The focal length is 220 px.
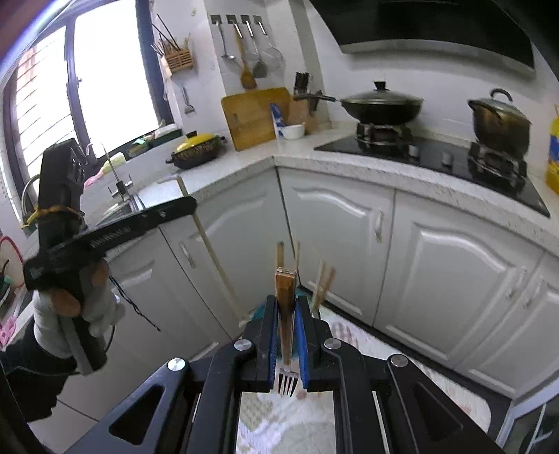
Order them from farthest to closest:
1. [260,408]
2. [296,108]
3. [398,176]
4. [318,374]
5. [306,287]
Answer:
[306,287], [296,108], [398,176], [260,408], [318,374]

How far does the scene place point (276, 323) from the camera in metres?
0.098

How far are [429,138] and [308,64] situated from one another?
69.3 centimetres

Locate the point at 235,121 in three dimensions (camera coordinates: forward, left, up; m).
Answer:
(0.849, 0.212, 0.578)

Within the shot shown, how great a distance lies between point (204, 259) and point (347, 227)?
0.490 m

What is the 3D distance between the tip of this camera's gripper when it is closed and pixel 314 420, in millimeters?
320

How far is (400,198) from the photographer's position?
47.4cm

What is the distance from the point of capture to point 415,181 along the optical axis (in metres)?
0.398

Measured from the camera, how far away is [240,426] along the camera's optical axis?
294mm

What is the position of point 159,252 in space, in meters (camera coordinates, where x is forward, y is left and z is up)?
(0.578, 0.369, -0.013)

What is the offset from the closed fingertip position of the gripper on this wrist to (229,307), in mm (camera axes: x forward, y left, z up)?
(738, 222, -213)

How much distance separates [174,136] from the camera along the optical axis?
0.936 m

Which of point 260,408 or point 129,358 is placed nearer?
point 260,408

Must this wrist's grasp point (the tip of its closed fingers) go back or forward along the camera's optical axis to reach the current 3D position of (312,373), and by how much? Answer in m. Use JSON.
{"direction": "back", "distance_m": 0.060}

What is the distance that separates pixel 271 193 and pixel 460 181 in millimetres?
640

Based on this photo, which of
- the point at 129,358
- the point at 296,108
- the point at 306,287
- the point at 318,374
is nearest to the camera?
the point at 318,374

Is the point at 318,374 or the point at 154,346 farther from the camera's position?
the point at 154,346

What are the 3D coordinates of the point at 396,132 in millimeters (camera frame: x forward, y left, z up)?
(634, -425, 427)

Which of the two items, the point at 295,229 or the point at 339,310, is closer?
the point at 295,229

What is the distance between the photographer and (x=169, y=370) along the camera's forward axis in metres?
0.062

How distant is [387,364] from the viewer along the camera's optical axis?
63 mm

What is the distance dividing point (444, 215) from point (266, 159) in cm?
57.7

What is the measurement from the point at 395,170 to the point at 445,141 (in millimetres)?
561

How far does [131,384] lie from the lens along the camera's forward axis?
1.922 feet

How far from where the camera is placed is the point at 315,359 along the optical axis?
0.244 feet

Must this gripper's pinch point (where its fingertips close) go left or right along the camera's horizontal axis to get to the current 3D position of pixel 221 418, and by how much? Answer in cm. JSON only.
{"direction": "left", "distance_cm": 1.8}

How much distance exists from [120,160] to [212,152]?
490 millimetres
